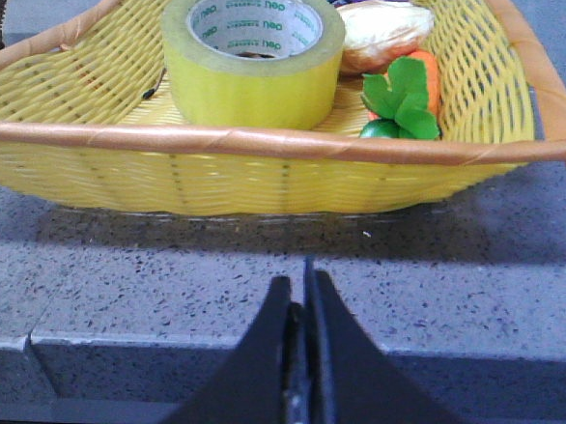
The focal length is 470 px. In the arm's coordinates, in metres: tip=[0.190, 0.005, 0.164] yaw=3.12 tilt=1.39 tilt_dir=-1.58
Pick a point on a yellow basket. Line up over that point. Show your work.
Yellow basket: pixel (276, 168)
Spot straight below the gripper: below the image
Error right in the image: about -0.011 m
Error up in the image: about 0.091 m
Image right, in the arm's axes = (cos(yaw), sin(yaw)) = (cos(3.12), sin(3.12)) = (-1.000, 0.022)
Image up, in the arm's axes = (-sin(yaw), cos(yaw)) = (-0.022, -1.000)
Move = error right * image right + error up * image up = -0.011 * (-1.000, 0.022) + 0.091 * (-0.022, -1.000) = (0.009, -0.091) m
Target = tip + move = (0.190, 0.005) + (0.009, -0.091) = (0.199, -0.086) m
Distance to move = sqrt(0.009^2 + (-0.091)^2) = 0.091 m
Lined up to begin with (within 0.02 m)? 0.091 >= 0.02, so no
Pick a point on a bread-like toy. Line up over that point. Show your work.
Bread-like toy: pixel (384, 29)
Spot straight below the gripper: below the image
Error right in the image: about 0.059 m
Error up in the image: about 0.243 m
Image right, in the arm's axes = (cos(yaw), sin(yaw)) = (cos(3.12), sin(3.12)) = (-1.000, 0.022)
Image up, in the arm's axes = (-sin(yaw), cos(yaw)) = (-0.022, -1.000)
Move = error right * image right + error up * image up = 0.059 * (-1.000, 0.022) + 0.243 * (-0.022, -1.000) = (-0.064, -0.242) m
Target = tip + move = (0.190, 0.005) + (-0.064, -0.242) = (0.126, -0.237) m
Distance to move = sqrt((-0.064)^2 + (-0.242)^2) = 0.250 m
Lined up to begin with (within 0.02 m)? 0.250 >= 0.02, so no
